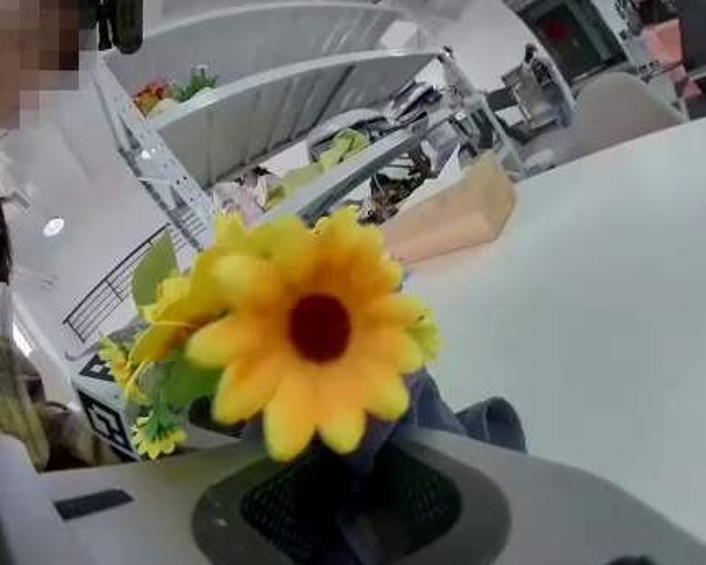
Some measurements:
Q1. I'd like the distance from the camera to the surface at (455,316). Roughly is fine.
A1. About 22 cm

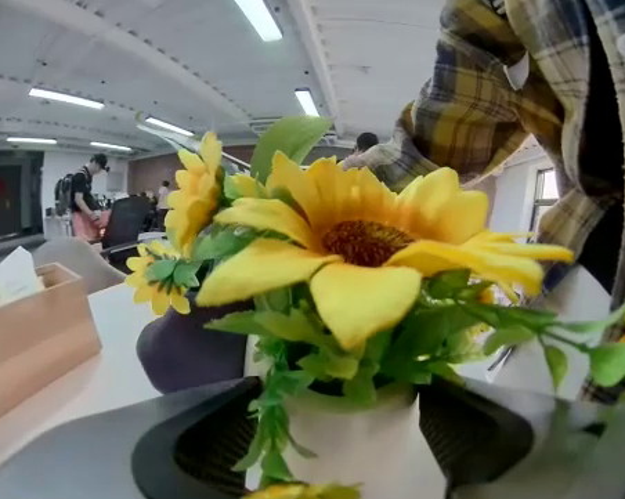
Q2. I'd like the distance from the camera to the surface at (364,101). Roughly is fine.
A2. About 308 cm

